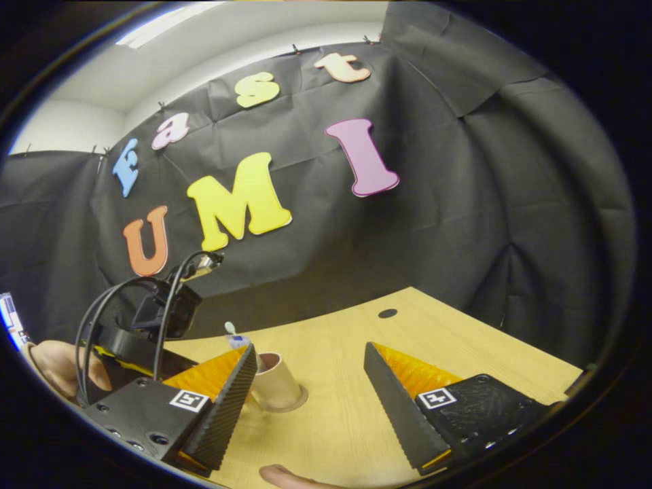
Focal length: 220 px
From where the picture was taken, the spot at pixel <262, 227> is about 0.700 m away.
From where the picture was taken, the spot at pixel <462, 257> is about 0.623 m away.
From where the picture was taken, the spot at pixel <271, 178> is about 0.704 m away.
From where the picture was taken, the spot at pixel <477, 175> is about 0.583 m away.
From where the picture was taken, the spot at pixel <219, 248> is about 0.712 m away.
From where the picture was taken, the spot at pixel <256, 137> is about 0.730 m away.
